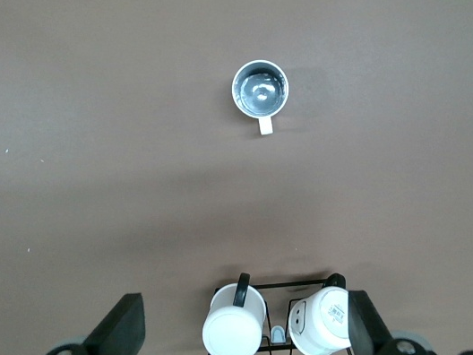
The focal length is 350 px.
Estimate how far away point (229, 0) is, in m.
0.571
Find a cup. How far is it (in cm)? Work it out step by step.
Position in the image: (237, 311)
Edges: (210, 310), (262, 326)
Apparent span = √((262 - 210)² + (326 - 310)²) = 54 px
Physical span ≈ 8.1 cm
Depth = focal length · physical span / apparent span = 350 · 8.1 / 54 = 52.5 cm
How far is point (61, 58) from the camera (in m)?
0.587
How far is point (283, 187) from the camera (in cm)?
62.0
